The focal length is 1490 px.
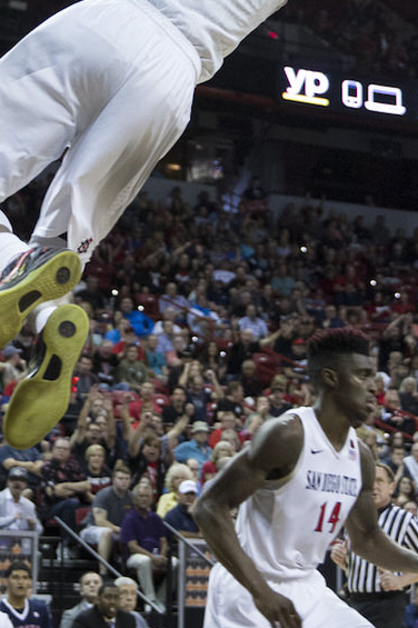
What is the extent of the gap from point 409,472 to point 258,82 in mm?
12353

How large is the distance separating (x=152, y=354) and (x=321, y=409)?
11.9 metres

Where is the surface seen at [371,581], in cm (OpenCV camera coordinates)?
(100, 164, 934)

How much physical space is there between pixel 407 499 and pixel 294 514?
841 centimetres

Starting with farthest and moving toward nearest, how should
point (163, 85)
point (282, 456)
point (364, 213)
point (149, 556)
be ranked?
point (364, 213) → point (149, 556) → point (282, 456) → point (163, 85)

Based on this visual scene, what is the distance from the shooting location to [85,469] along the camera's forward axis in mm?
14454

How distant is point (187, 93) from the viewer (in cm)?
485

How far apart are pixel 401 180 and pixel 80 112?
26097 millimetres

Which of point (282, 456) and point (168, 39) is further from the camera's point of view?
point (282, 456)

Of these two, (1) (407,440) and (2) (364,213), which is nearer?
(1) (407,440)

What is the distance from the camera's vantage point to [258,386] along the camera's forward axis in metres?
18.9

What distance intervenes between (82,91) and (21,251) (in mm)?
631

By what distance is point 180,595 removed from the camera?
41.7 ft

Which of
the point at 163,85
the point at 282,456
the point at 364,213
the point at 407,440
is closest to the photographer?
the point at 163,85

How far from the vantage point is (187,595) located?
42.0 ft

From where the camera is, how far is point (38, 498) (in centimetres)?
1348

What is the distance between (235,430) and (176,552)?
8.01ft

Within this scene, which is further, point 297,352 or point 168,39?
point 297,352

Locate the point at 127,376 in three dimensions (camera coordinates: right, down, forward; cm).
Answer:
(-93, 70, 1698)

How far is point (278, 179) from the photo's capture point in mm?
29110

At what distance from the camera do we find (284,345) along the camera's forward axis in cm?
2123

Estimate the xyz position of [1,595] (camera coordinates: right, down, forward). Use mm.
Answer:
(-1597, 2156, 11579)

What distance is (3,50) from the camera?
24.2 m
